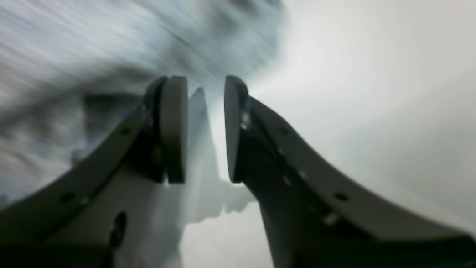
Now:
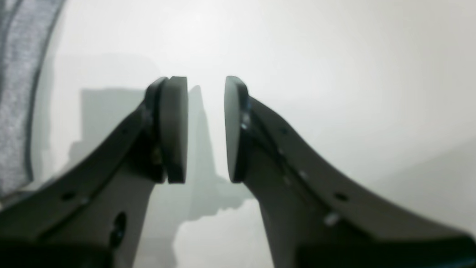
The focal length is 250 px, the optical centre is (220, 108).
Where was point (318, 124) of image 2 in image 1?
[285, 81]
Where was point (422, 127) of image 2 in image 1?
[398, 74]
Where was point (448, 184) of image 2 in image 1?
[435, 133]
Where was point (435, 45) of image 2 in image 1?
out of view
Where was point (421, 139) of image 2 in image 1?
[398, 87]
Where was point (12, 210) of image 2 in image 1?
on the gripper
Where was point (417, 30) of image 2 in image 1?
out of view
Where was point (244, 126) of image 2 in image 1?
on the gripper
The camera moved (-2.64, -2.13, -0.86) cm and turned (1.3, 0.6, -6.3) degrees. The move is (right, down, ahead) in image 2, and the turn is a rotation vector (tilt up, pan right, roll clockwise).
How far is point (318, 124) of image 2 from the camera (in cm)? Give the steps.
Match in image 1: (285, 81)
Lens distortion: small
With the camera's turn undone = (285, 81) rotated by (-1.3, -0.6, 6.3) degrees = (284, 94)
Shift in x = 284 - 318 = -34 px
Pixels from centre = 284 - 220 = 64 px
Depth = (focal length * move right - pixels from centre * move ahead) / shift = (250 * (-2.64) - 64 * (-0.86)) / (-34) = (-660 - (-55.04)) / (-34) = -604.96 / (-34) = 17.8 cm
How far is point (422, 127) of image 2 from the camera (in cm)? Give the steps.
Match in image 1: (398, 74)
Lens distortion: small
With the camera's turn undone = (398, 74) rotated by (-1.3, -0.6, 6.3) degrees = (396, 99)
Shift in y = 99 - 127 = -28 px
Pixels from centre = 99 - 108 = -9 px
Depth = (focal length * move down - pixels from centre * move ahead) / shift = (250 * (-2.13) - (-9) * (-0.86)) / (-28) = (-532.5 - 7.74) / (-28) = -540.24 / (-28) = 19.3 cm
